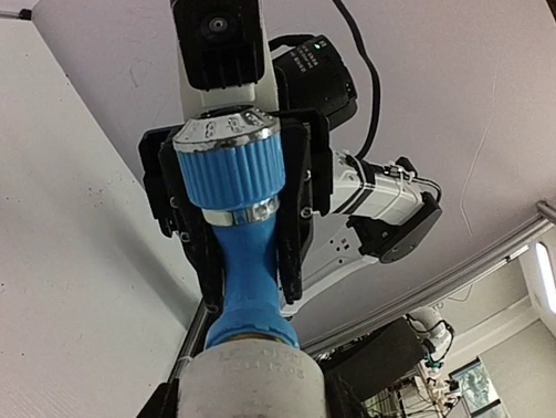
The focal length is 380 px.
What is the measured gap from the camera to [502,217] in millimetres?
743

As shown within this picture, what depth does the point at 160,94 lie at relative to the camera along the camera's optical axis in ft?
2.323

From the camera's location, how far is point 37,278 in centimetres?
39.5

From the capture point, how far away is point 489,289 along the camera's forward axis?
4203 mm

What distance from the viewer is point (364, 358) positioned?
4.747 ft

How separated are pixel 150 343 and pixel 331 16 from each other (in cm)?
65.2

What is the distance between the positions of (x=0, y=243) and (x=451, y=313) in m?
4.346

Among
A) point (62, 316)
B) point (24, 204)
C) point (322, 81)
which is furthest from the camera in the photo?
point (24, 204)

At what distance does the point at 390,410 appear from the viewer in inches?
144.18

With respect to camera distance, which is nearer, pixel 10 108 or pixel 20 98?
pixel 10 108

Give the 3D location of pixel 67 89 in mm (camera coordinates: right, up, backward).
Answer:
(-422, 244, -653)

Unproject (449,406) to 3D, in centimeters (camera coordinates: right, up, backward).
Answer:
(132.6, -149.8, -241.1)

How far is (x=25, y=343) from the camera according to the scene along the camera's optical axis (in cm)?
33.3

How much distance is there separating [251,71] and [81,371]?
0.410m

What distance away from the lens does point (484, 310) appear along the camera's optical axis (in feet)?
14.142

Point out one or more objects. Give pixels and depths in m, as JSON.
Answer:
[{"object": "ribbed blue knob", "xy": [230, 168], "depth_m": 0.120}, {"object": "white fitting", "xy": [255, 405], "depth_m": 0.072}]

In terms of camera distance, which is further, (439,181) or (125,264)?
(439,181)

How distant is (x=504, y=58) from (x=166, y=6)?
692mm
